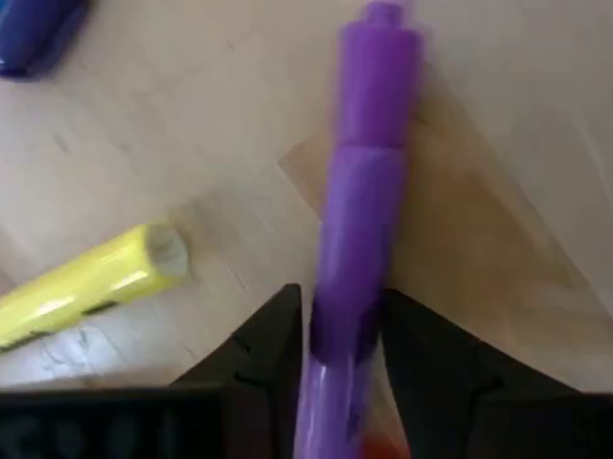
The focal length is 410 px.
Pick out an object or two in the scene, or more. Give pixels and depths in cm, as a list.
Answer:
- yellow marker [37, 313]: 11.6 cm
- purple marker [359, 191]: 9.0 cm

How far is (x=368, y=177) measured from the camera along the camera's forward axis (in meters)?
0.090

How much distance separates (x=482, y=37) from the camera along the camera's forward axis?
3.53 inches

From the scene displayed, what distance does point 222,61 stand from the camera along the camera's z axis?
0.104m

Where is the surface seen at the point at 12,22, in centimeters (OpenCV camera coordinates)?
(-7.4, -5.2, 10.3)

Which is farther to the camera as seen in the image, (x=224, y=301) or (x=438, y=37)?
(x=224, y=301)

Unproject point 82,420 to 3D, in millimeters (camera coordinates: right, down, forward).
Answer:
(-20, 17, 36)

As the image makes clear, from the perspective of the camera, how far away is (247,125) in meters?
0.106

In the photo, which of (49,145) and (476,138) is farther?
(49,145)

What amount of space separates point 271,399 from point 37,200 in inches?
4.19

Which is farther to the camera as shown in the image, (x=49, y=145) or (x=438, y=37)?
(x=49, y=145)

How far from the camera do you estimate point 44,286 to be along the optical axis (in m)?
0.116

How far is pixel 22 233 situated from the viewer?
0.130 m

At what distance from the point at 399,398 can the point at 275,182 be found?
0.060 m

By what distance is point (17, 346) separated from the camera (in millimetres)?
123

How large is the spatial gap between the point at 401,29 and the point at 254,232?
6.0cm

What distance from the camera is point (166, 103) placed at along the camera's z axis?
10.9 centimetres
